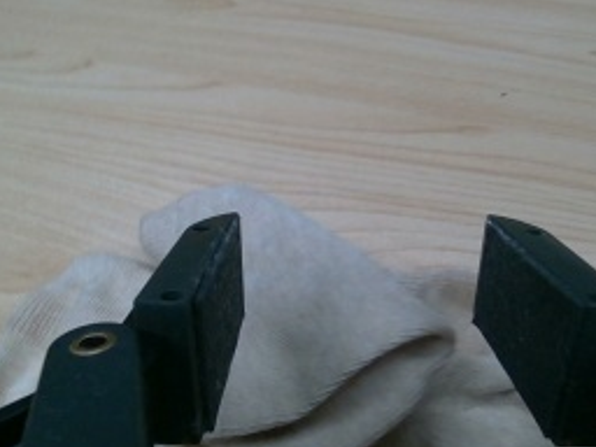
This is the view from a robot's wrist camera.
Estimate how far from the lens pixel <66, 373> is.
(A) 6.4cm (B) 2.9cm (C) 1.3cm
A
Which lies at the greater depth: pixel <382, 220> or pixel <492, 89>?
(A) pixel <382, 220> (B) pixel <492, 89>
B
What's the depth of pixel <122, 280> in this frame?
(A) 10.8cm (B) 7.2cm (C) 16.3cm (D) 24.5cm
C
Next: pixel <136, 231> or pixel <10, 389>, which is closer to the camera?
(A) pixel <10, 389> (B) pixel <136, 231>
A
